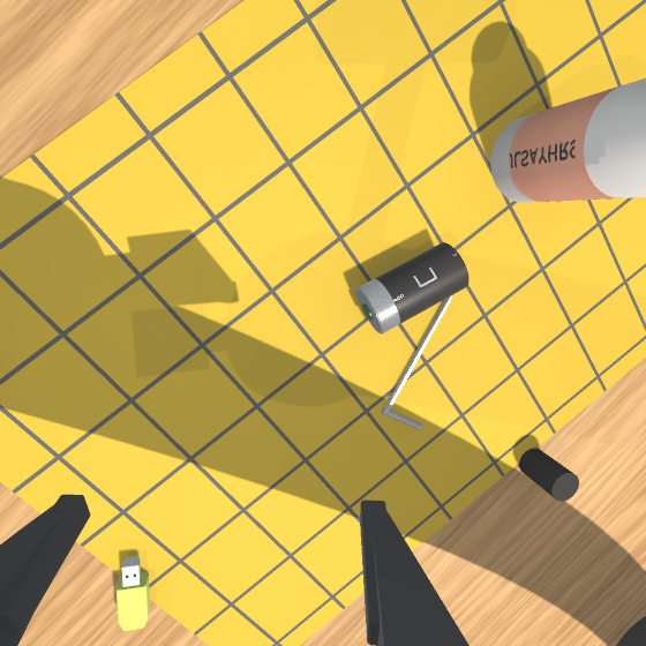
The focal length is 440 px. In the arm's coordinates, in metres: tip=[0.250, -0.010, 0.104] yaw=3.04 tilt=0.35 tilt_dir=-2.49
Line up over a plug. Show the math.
Plug: pixel (133, 595)
Spot straight below the gripper: (217, 381)
Gap right in the picture ≈ -0.047 m
Gap up in the picture ≈ -0.108 m
Picture right, in the arm's axes = (cos(yaw), sin(yaw)) = (cos(3.04), sin(3.04)) = (-0.995, 0.101)
Picture up, in the arm's axes = (-sin(yaw), cos(yaw)) = (-0.101, -0.995)
Move = gap right × picture right + gap up × picture up = -0.047 × (-0.995, 0.101) + (-0.108) × (-0.101, -0.995) = (0.058, 0.103) m
Goal = tip + move = (0.250, -0.010) + (0.058, 0.103) = (0.308, 0.093) m
Distance to move = √(0.058² + 0.103²) = 0.118 m
Lined up to begin with (within 0.02 m)? 0.118 ≥ 0.02, so no
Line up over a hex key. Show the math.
Hex key: pixel (411, 367)
Spot straight below the gripper: (217, 381)
Gap right in the picture ≈ 0.104 m
Gap up in the picture ≈ 0.001 m
Picture right, in the arm's axes = (cos(yaw), sin(yaw)) = (cos(3.04), sin(3.04)) = (-0.995, 0.101)
Picture up, in the arm's axes = (-sin(yaw), cos(yaw)) = (-0.101, -0.995)
Move = gap right × picture right + gap up × picture up = 0.104 × (-0.995, 0.101) + 0.001 × (-0.101, -0.995) = (-0.104, 0.010) m
Goal = tip + move = (0.250, -0.010) + (-0.104, 0.010) = (0.146, 0.000) m
Distance to move = √((-0.104)² + 0.010²) = 0.104 m
Lined up to begin with (within 0.02 m)? 0.104 ≥ 0.02, so no
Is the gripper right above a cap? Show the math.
Cap: pixel (549, 474)
Spot straight below the gripper: (217, 381)
Gap right in the picture ≈ 0.186 m
Gap up in the picture ≈ -0.066 m
Picture right, in the arm's axes = (cos(yaw), sin(yaw)) = (cos(3.04), sin(3.04)) = (-0.995, 0.101)
Picture up, in the arm's axes = (-sin(yaw), cos(yaw)) = (-0.101, -0.995)
Move = gap right × picture right + gap up × picture up = 0.186 × (-0.995, 0.101) + (-0.066) × (-0.101, -0.995) = (-0.178, 0.084) m
Goal = tip + move = (0.250, -0.010) + (-0.178, 0.084) = (0.072, 0.074) m
Distance to move = √((-0.178)² + 0.084²) = 0.197 m
Lined up (within 0.02 m)? 0.197 ≥ 0.02, so no
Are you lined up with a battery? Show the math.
Battery: pixel (413, 287)
Spot straight below the gripper: (217, 381)
Gap right in the picture ≈ 0.093 m
Gap up in the picture ≈ 0.049 m
Picture right, in the arm's axes = (cos(yaw), sin(yaw)) = (cos(3.04), sin(3.04)) = (-0.995, 0.101)
Picture up, in the arm's axes = (-sin(yaw), cos(yaw)) = (-0.101, -0.995)
Move = gap right × picture right + gap up × picture up = 0.093 × (-0.995, 0.101) + 0.049 × (-0.101, -0.995) = (-0.097, -0.039) m
Goal = tip + move = (0.250, -0.010) + (-0.097, -0.039) = (0.153, -0.049) m
Distance to move = √((-0.097)² + (-0.039)²) = 0.105 m
Lined up (within 0.02 m)? 0.105 ≥ 0.02, so no
